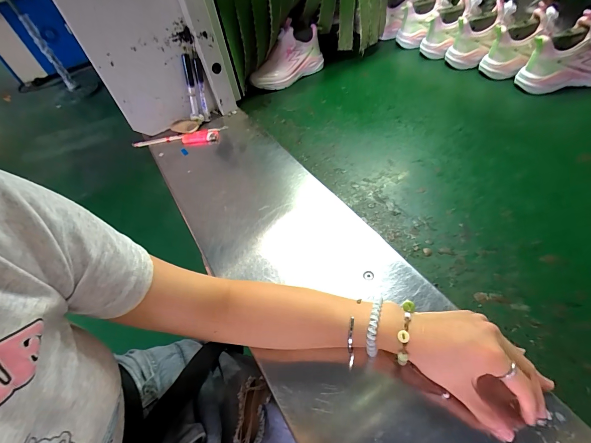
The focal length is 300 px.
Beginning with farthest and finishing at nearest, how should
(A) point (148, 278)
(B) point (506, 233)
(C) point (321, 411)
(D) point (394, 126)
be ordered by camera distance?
(D) point (394, 126), (B) point (506, 233), (C) point (321, 411), (A) point (148, 278)

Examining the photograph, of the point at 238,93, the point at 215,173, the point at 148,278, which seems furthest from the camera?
the point at 238,93

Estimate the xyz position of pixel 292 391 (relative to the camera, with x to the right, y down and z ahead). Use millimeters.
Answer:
(-3, 186, 325)

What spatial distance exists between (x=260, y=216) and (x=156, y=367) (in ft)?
0.860

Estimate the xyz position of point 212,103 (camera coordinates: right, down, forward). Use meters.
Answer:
(-0.195, -0.277, 0.697)

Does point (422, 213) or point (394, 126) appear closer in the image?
point (422, 213)

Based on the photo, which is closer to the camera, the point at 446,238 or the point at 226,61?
the point at 446,238

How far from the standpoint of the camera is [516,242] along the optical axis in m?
0.434

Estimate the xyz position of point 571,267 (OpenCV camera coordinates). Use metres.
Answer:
(0.373, 0.063, 0.402)

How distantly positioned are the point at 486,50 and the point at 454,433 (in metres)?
0.880

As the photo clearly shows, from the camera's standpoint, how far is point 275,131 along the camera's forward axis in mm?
707

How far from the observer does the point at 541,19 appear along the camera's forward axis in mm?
699

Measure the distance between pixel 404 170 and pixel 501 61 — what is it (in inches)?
18.77

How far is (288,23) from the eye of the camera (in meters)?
0.750

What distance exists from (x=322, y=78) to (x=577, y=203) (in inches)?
24.68

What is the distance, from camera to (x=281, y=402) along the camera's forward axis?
1.050ft

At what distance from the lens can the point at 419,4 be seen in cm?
85.5

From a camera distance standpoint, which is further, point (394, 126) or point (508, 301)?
point (394, 126)

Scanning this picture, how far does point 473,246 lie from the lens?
17.31 inches

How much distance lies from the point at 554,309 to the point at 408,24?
847 millimetres

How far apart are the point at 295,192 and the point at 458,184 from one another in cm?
29.0

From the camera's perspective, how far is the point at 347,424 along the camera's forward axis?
0.978ft

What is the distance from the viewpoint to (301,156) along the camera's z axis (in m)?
0.617
